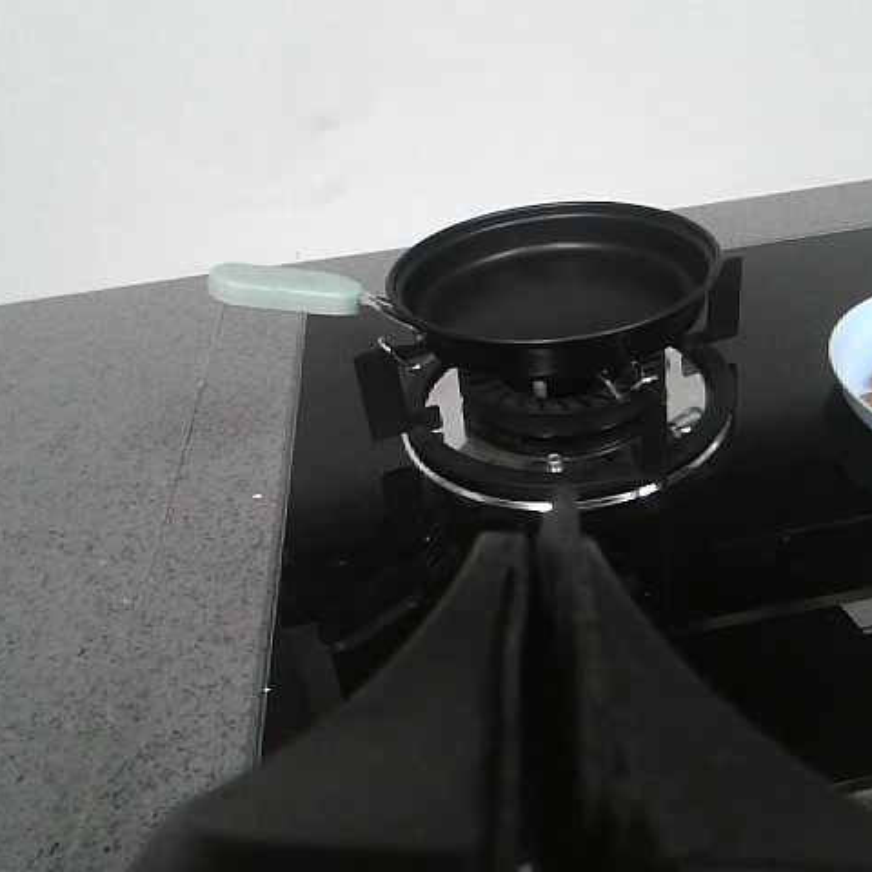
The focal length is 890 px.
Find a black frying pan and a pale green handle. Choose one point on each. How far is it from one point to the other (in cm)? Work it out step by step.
Black frying pan: pixel (562, 289), depth ≈ 48.4 cm
Pale green handle: pixel (291, 289), depth ≈ 38.1 cm
Gap in the image plane ≈ 11.8 cm
Depth gap = 48.4 - 38.1 = 10.3 cm
Total distance = √(gap in the image plane² + depth gap²) = √(11.8² + 10.3²) = 15.7 cm
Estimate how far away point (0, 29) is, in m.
0.58
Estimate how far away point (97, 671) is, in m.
0.36
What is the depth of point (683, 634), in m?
0.35
